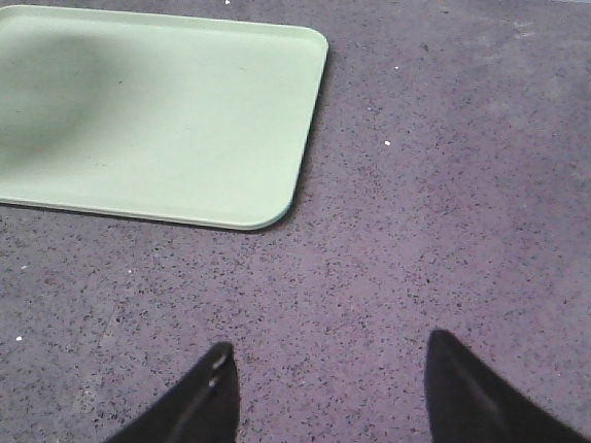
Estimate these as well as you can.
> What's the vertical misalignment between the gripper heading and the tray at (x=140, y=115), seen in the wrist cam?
0.9 cm up
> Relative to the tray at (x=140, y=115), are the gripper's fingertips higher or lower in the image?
lower
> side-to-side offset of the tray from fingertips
17.6 cm left
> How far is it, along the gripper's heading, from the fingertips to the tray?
37.7 cm
